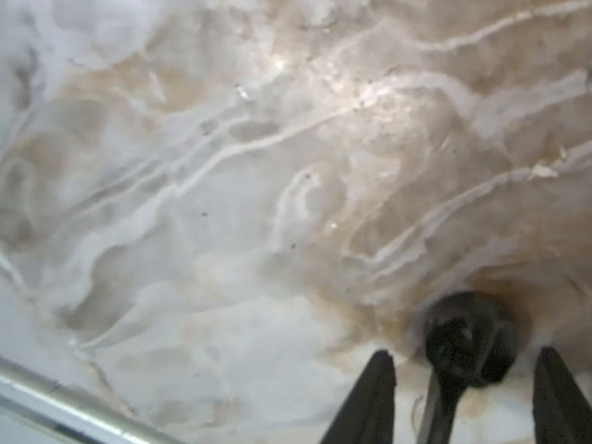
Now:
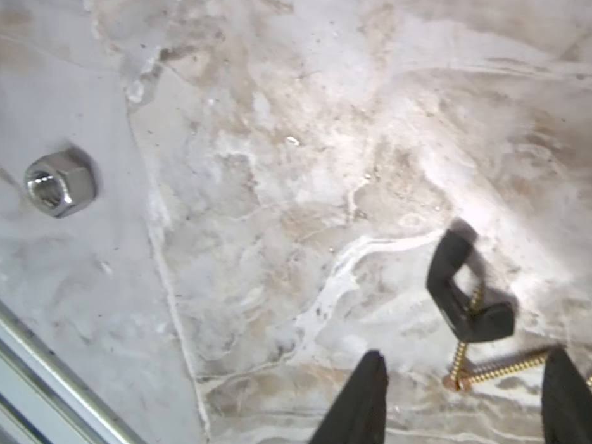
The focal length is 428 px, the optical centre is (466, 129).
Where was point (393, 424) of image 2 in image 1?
[253, 131]
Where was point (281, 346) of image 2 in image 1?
[19, 68]
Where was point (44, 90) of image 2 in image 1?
out of view
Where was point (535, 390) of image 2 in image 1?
out of view
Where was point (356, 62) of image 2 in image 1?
out of view
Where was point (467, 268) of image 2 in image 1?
out of view
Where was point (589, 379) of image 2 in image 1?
out of view
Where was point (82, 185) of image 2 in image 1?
out of view
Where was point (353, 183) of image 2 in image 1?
out of view
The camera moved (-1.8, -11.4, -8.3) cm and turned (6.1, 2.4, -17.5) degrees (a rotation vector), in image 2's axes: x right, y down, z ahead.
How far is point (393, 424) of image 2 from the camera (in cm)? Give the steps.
Same point in image 1: (253, 131)
Lens distortion: small, but non-square pixels can throw off triangulation
Depth: about 16.9 cm
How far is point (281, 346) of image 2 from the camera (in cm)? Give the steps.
Same point in image 1: (19, 68)
Lens distortion: small, but non-square pixels can throw off triangulation
Depth: about 17.2 cm
